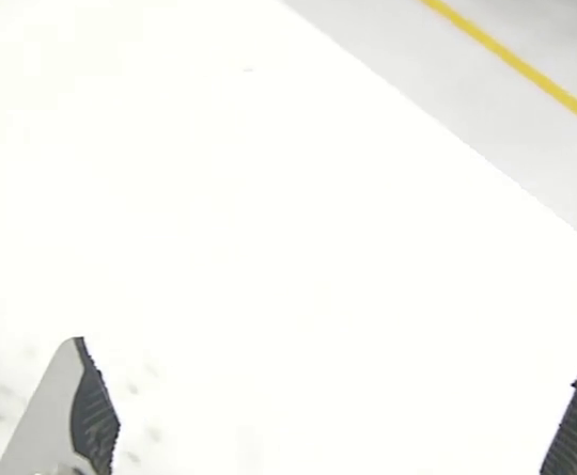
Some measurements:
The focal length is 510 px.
Measure the straight-line distance from the point at (240, 400) to the point at (352, 203). Use meters.
Answer: roughly 0.162 m
Range to the point at (352, 203), in meters?
Answer: roughly 0.358 m
From where this photo was taken, how far away is the point at (542, 371), in meters?
Answer: roughly 0.298 m
Work out how far the point at (417, 254) is from the point at (542, 126). Use meters.
Answer: roughly 1.673 m
